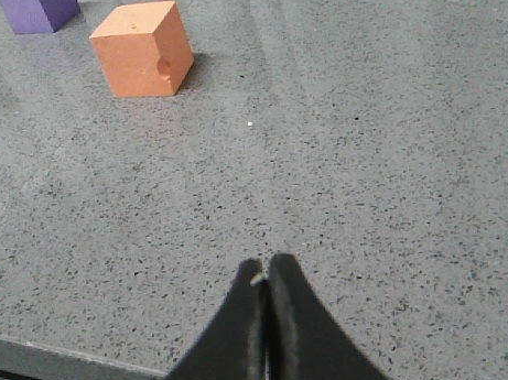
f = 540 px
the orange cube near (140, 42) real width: 3.1 inches
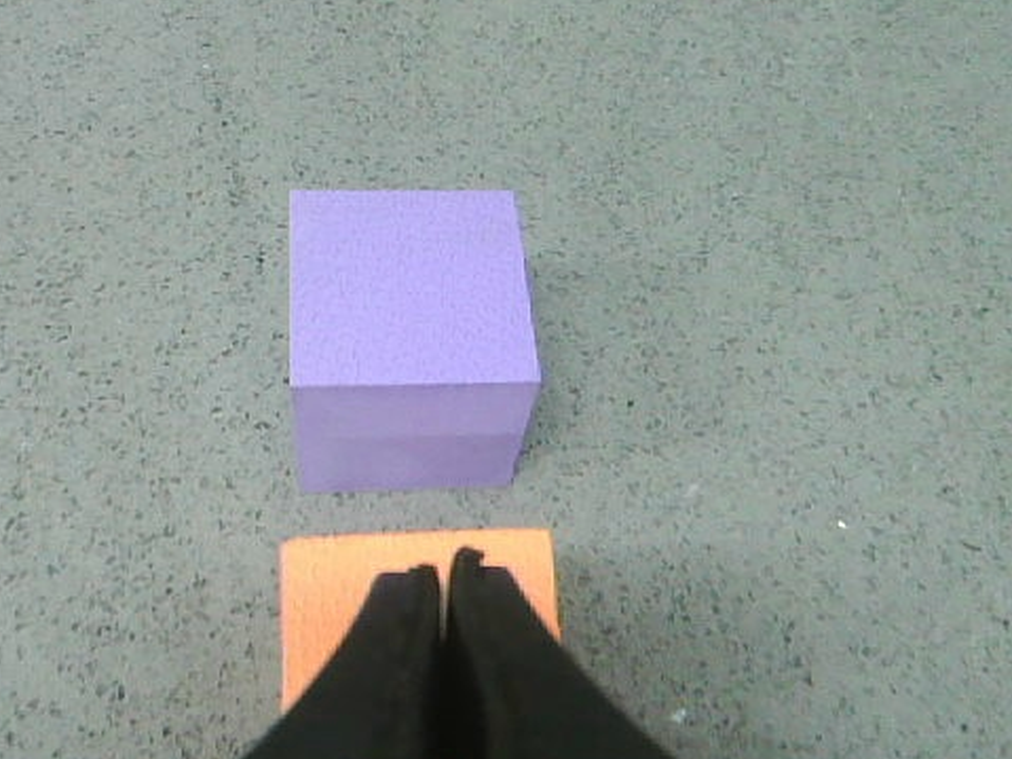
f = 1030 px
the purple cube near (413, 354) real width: 2.3 inches
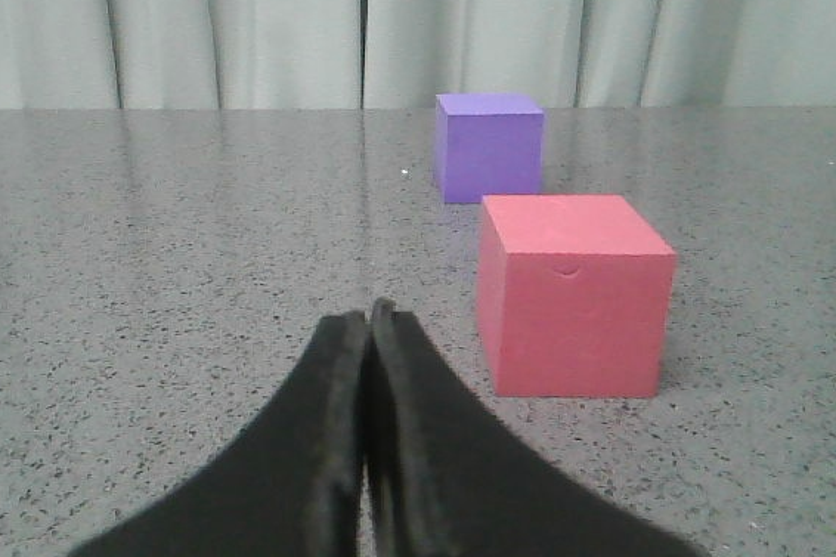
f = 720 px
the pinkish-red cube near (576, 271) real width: 3.0 inches
